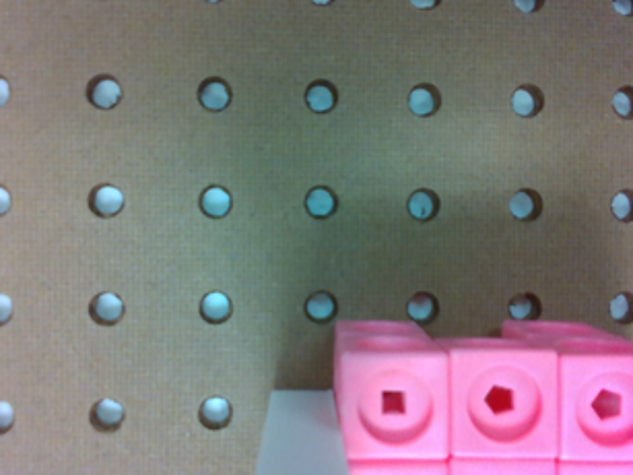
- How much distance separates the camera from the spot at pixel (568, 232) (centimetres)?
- The depth is 16 cm.
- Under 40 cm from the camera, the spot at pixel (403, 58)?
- Yes
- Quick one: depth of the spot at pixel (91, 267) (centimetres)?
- Somewhere near 15 cm.
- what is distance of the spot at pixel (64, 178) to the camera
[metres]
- Looks like 0.15 m.
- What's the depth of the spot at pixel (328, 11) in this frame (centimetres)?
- Around 15 cm.
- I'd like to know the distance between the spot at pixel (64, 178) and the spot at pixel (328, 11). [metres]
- Close to 0.07 m.
